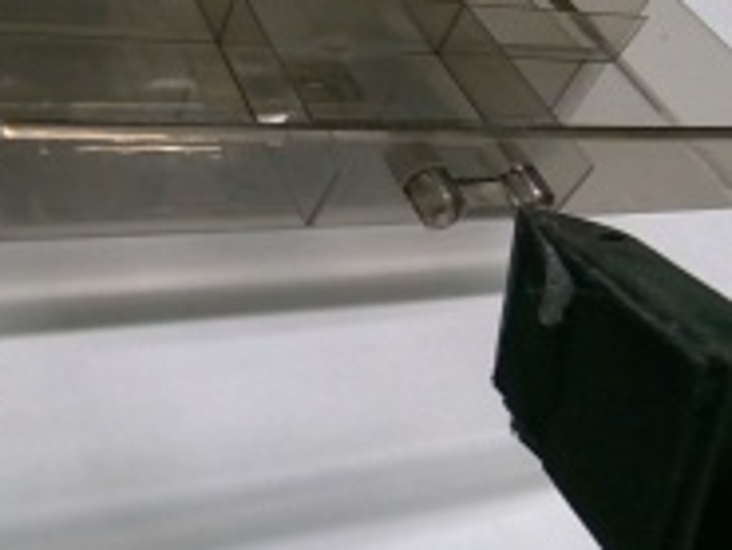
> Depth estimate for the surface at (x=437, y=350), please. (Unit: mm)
276
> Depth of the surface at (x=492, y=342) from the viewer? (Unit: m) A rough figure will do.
0.29
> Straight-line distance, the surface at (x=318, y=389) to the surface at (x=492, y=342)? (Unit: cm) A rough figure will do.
7
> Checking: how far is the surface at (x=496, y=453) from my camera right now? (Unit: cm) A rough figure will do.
26
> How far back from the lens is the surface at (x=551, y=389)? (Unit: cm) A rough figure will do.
10
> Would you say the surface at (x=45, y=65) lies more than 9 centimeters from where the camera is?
Yes
